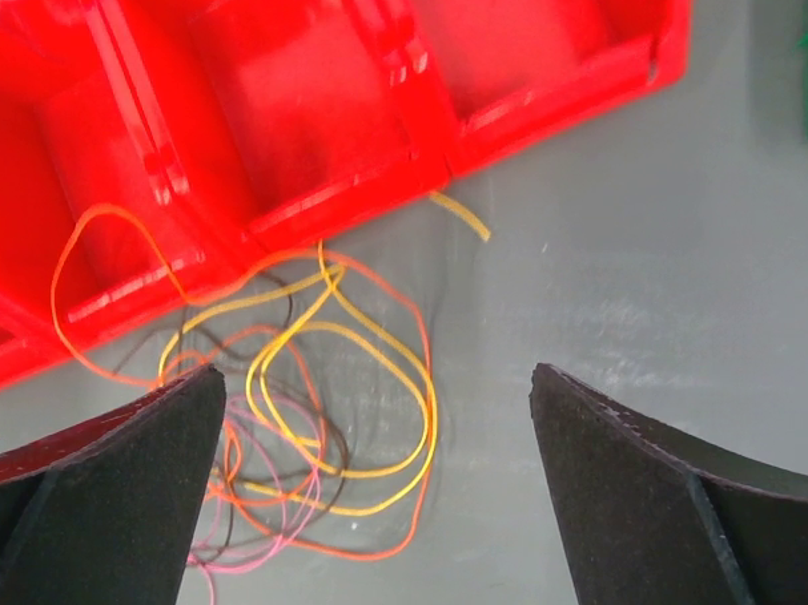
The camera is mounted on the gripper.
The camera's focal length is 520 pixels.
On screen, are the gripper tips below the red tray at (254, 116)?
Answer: yes
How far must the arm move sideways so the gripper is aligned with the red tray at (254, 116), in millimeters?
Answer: 78 millimetres left
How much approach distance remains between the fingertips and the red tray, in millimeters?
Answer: 212 millimetres
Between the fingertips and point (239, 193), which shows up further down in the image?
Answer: the fingertips
